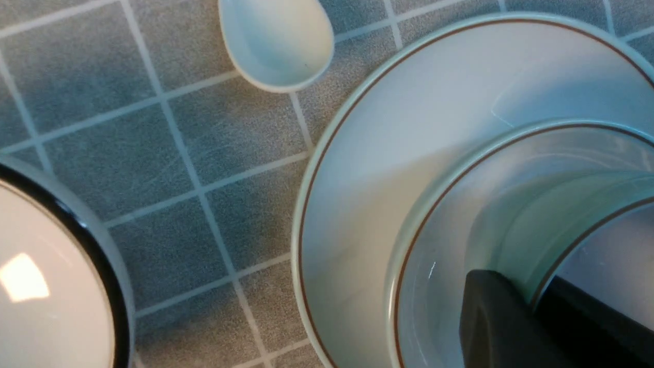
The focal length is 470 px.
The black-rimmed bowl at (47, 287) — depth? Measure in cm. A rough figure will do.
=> 14
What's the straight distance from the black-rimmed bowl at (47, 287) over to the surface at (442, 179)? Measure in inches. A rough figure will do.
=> 6
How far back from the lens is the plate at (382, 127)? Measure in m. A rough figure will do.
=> 0.17
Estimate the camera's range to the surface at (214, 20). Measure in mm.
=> 172
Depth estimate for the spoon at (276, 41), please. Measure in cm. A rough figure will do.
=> 16
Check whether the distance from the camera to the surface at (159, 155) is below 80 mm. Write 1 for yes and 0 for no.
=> 0
